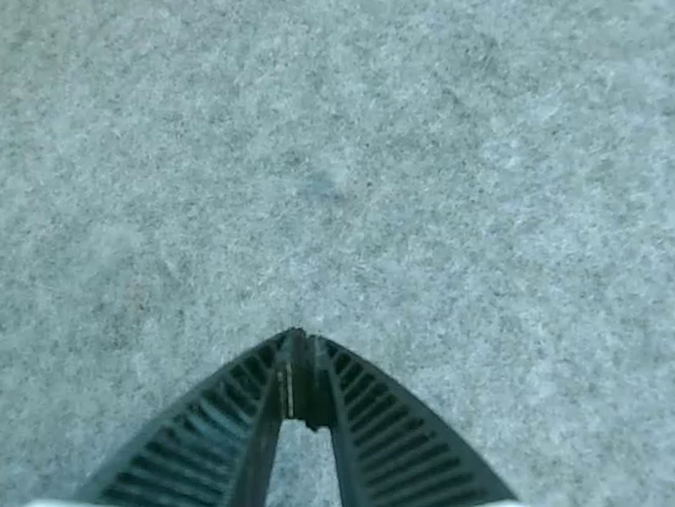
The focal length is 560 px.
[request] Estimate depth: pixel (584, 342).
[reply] Approx. 0.152 m
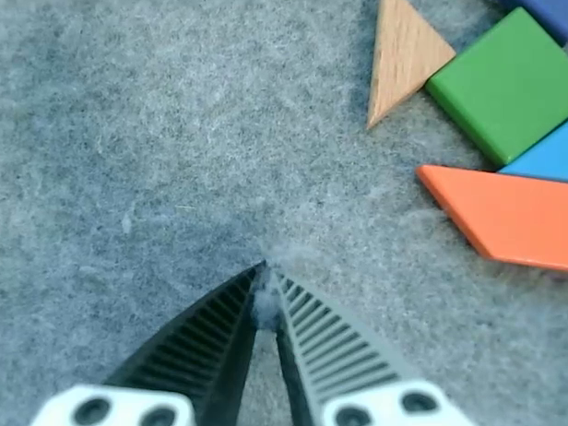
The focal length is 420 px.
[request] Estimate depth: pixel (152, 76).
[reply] Approx. 0.144 m
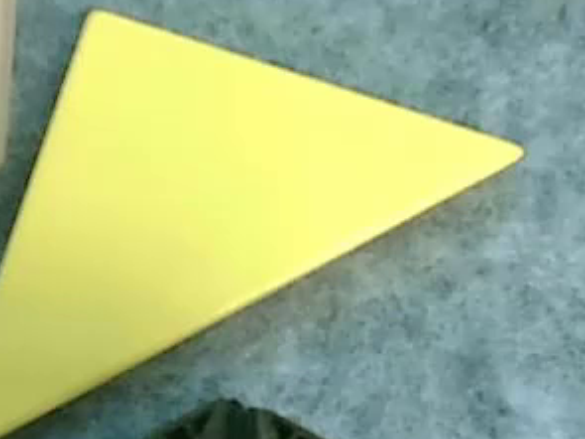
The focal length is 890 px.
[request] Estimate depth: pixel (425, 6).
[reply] Approx. 0.147 m
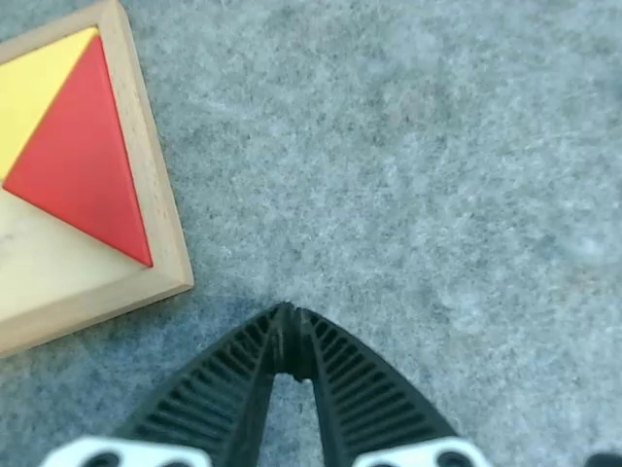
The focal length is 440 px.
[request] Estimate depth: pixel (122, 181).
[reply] Approx. 0.151 m
